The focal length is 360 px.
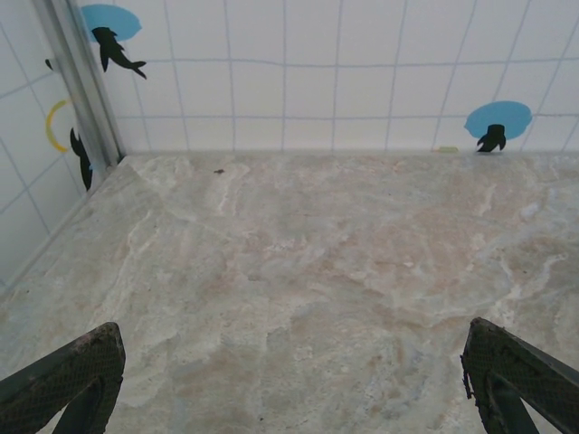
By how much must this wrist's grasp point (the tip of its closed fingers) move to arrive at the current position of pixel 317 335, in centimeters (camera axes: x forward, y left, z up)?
(17.3, -2.0, -5.6)

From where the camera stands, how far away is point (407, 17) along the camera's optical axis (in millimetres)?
428

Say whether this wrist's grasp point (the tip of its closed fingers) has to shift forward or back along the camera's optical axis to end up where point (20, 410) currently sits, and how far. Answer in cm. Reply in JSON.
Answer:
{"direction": "back", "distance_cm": 3.5}

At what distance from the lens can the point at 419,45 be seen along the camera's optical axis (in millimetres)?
447

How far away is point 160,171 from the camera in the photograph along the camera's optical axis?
471 mm

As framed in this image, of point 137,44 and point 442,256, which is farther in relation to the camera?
point 137,44

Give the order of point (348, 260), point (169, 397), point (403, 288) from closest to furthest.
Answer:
point (169, 397) → point (403, 288) → point (348, 260)

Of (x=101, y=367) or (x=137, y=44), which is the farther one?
(x=137, y=44)

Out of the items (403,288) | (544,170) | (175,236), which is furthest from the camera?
(544,170)

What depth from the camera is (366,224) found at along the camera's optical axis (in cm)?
37.1

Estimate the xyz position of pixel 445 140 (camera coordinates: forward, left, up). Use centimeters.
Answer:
(52.4, -23.4, 11.6)

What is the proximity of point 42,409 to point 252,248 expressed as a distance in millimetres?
281

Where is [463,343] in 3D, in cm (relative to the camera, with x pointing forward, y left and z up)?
(25.9, -12.9, -9.2)

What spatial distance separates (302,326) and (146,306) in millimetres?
131

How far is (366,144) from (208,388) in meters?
0.410

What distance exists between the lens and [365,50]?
1.488 feet

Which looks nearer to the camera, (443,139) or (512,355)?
(512,355)

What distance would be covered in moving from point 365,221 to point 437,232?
2.87 inches

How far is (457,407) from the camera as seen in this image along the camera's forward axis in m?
0.224

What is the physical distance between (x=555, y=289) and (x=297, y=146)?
36.6 centimetres

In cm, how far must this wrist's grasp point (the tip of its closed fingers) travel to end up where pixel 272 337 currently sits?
18.2

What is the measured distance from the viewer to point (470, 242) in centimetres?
34.4

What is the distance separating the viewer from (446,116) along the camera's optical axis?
50.2 centimetres

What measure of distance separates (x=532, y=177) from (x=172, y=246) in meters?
0.432

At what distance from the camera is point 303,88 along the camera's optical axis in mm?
486

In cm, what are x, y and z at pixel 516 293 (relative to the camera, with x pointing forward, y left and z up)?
(29.4, -19.1, -6.3)

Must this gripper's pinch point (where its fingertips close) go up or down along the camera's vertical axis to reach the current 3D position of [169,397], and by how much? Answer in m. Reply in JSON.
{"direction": "down", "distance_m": 0.086}
